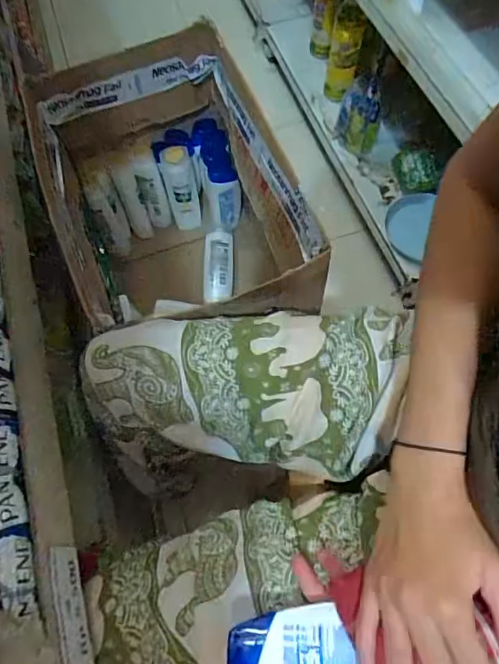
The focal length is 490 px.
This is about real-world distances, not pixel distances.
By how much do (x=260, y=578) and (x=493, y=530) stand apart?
0.196m

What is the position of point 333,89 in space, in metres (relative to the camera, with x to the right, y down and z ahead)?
(0.215, -0.624, 1.243)

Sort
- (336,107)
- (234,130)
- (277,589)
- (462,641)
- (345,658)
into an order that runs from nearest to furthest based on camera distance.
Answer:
(462,641) < (345,658) < (277,589) < (234,130) < (336,107)

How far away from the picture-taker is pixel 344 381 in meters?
0.449

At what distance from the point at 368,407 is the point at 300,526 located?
0.414ft

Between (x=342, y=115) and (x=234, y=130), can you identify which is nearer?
(x=234, y=130)

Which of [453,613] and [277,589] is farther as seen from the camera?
[277,589]

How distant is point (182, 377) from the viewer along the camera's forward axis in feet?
1.520

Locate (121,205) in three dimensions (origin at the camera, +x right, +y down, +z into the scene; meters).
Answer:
(-0.236, -0.234, 0.893)

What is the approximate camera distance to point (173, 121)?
866 mm

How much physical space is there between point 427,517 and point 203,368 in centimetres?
22.6

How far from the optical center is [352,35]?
1139mm

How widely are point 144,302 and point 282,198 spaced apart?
1.445ft

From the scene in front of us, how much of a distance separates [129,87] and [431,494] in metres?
0.710

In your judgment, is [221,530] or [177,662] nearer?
[177,662]

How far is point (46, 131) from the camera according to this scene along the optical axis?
69.4 cm

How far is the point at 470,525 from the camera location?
0.329 metres

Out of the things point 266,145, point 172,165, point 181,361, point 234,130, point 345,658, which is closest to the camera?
point 345,658

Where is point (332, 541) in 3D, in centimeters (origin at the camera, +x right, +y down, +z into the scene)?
(7.2, 18.1, 42.8)

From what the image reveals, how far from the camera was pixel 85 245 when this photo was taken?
2.363 feet

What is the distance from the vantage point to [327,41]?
1301mm

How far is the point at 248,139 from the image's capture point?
70.1cm
